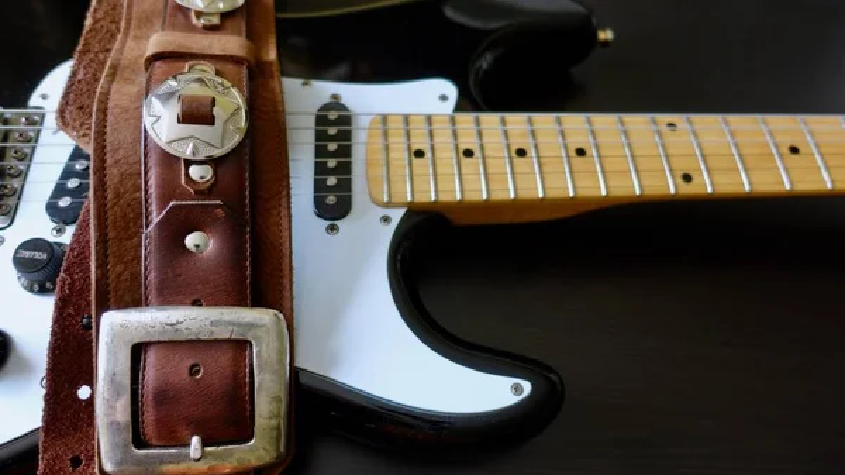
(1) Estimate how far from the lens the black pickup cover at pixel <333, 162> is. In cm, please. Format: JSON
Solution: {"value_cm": 69.3}
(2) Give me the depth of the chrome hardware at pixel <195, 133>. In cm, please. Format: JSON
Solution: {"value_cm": 63.1}
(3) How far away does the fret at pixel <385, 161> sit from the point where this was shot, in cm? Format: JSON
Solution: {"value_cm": 69.3}
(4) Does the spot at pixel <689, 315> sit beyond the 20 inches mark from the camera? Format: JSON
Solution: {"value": true}
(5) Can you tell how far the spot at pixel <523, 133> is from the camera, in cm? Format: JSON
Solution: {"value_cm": 71.7}
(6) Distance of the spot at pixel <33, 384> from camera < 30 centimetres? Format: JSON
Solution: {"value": false}
